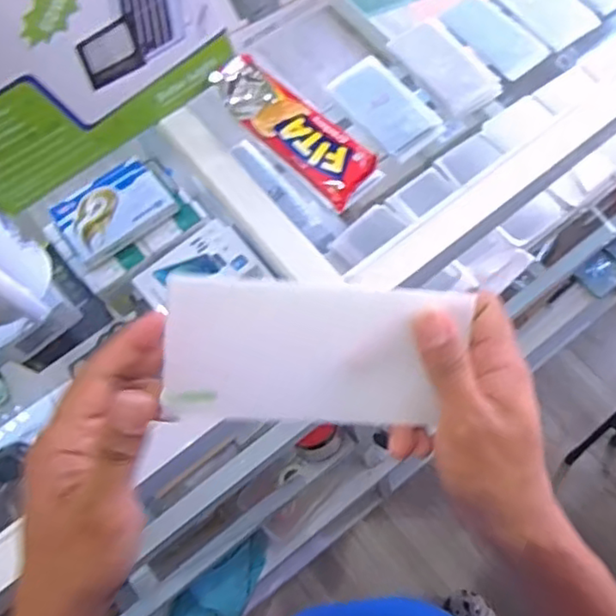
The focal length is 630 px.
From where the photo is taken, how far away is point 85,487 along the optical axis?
0.318 metres

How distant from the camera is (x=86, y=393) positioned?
0.332m

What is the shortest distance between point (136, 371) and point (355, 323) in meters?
0.121

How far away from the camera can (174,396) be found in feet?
1.105

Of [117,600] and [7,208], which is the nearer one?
[7,208]

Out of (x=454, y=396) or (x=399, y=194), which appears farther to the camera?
(x=399, y=194)

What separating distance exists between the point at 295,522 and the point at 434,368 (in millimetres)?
838

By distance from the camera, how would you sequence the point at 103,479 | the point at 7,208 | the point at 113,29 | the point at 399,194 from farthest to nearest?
the point at 399,194, the point at 7,208, the point at 113,29, the point at 103,479

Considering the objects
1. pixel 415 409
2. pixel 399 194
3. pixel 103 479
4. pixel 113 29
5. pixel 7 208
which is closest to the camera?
pixel 103 479

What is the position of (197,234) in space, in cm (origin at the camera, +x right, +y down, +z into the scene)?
(-12.4, -8.2, 75.2)

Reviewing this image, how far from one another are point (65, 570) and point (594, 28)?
3.068ft

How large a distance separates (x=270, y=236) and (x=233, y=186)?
56mm

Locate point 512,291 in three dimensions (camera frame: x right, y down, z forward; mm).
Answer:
(336, -26, 1003)

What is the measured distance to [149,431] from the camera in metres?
0.446

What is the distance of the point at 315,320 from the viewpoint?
1.113 feet

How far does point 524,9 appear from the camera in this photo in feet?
3.030

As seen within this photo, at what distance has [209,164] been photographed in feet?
1.865

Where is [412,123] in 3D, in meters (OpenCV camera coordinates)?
(0.140, -0.242, 0.831)

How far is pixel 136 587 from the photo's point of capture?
889 mm

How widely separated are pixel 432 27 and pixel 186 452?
0.698 meters

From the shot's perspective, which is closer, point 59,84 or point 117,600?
point 59,84

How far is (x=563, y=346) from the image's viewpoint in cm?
146.8

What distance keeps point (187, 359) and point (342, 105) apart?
0.622 m
